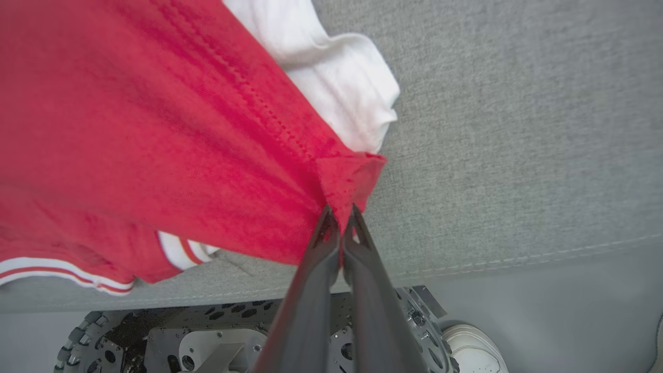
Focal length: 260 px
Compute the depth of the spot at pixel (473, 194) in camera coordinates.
11.9 centimeters
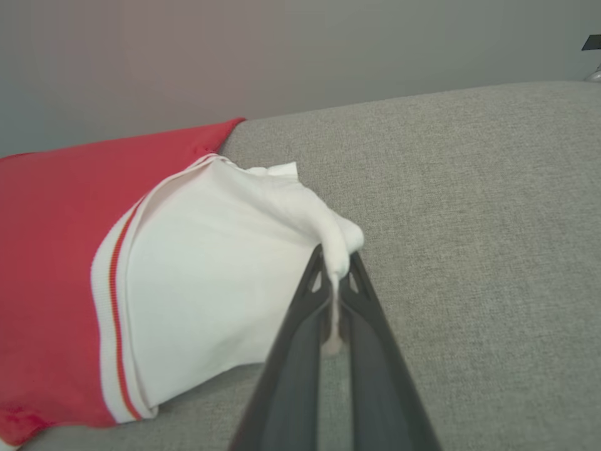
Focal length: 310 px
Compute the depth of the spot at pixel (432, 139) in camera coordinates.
20.7 centimeters
